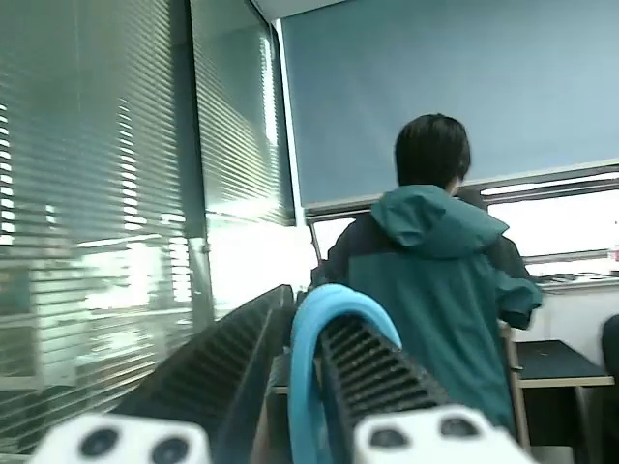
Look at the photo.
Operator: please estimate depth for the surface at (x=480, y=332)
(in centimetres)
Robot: 100.4 centimetres
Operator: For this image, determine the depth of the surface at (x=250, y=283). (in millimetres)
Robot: 1613 millimetres
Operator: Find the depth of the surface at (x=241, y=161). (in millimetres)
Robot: 1639 millimetres
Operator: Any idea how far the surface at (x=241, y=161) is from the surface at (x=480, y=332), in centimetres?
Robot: 104.5 centimetres
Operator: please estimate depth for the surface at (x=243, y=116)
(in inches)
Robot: 66.9 inches
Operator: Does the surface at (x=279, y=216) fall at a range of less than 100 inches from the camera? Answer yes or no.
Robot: yes
